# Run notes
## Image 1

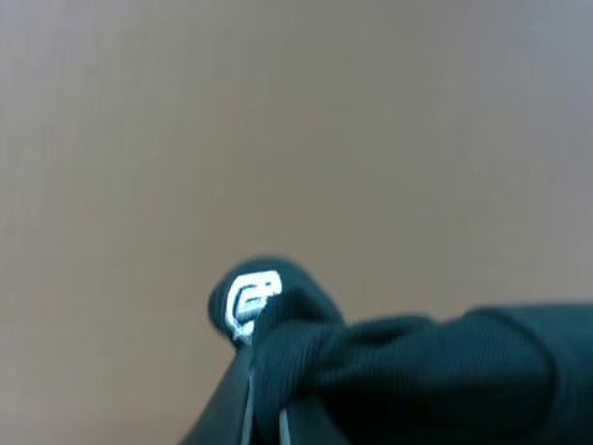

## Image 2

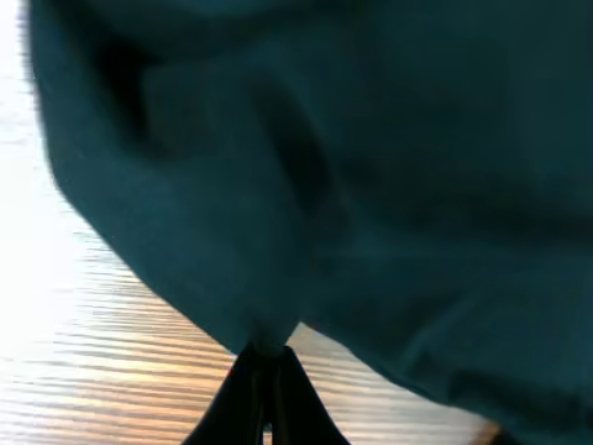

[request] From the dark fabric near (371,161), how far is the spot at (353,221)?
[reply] 0.026 m
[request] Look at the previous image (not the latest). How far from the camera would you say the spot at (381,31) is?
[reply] 0.369 m
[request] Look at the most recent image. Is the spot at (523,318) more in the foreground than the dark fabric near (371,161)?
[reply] No
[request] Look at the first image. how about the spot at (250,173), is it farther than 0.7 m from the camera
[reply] No
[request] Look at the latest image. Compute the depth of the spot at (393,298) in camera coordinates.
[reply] 0.189 m
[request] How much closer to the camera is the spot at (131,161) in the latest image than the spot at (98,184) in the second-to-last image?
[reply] 0.188 m
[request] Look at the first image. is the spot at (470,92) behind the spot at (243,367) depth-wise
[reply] Yes
